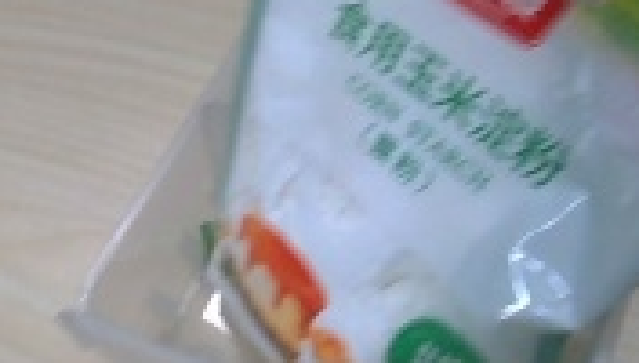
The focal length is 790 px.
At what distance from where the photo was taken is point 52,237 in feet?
1.023

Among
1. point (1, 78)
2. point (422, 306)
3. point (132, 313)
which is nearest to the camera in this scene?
point (422, 306)

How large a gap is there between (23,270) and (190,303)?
72mm

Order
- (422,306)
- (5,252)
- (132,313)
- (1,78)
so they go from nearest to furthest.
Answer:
(422,306) < (132,313) < (5,252) < (1,78)

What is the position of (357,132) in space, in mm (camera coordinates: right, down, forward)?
(9, -12, 200)

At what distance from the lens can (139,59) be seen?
37.1 centimetres

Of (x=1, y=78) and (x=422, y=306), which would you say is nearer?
(x=422, y=306)

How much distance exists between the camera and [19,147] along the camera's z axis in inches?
13.51

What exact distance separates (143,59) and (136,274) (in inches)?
5.71

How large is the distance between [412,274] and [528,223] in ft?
0.097

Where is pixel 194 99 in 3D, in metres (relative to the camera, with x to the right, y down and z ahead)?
(-0.056, -0.036, 0.352)

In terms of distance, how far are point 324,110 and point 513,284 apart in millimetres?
64

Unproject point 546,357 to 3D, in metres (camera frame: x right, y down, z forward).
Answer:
(0.053, 0.041, 0.187)

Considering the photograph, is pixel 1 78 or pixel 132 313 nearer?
pixel 132 313

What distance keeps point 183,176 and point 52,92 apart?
12.5 cm

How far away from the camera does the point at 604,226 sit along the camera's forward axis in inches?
6.84

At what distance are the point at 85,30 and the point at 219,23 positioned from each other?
67 millimetres

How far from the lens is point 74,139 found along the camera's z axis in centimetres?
34.4

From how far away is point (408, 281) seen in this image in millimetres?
191

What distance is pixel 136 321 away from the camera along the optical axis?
259mm

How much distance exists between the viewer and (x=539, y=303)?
0.590 ft

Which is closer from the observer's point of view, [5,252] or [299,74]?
[299,74]

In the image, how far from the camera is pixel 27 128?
0.350 meters
